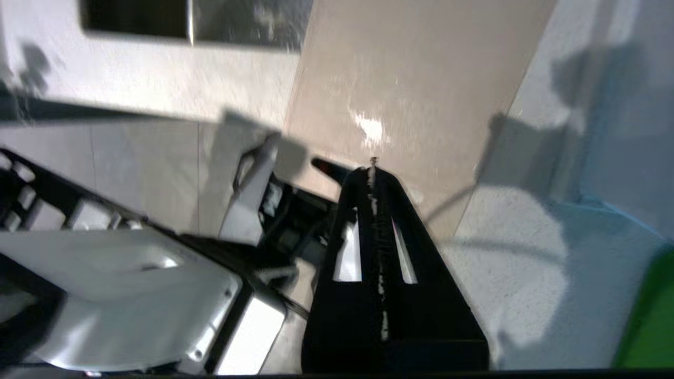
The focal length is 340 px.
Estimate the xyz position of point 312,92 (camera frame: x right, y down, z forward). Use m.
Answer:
(-0.033, -0.128, 0.443)

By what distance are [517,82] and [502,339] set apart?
0.312 meters

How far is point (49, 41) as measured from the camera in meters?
0.563

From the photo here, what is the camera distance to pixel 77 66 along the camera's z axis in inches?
21.80

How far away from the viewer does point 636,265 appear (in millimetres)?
368

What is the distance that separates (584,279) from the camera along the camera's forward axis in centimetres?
38.6

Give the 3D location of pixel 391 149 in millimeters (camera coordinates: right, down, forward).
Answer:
(67, -52, 426)

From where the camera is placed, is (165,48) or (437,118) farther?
(165,48)

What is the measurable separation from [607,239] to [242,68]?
496 mm

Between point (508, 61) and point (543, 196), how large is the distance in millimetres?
156

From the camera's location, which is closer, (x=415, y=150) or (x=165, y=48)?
(x=415, y=150)

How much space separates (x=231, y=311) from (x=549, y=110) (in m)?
0.490

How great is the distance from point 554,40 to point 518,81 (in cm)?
5.0

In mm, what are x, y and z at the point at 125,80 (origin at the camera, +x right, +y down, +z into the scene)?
(-336, -174, 532)

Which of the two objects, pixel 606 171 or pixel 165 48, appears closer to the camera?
pixel 606 171

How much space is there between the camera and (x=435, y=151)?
41.0cm

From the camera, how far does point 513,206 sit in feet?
1.297

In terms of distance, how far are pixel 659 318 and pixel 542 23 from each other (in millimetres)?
346

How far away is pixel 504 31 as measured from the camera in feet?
1.181

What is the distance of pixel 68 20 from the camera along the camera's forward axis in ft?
1.801

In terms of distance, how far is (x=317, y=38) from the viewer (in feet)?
1.399
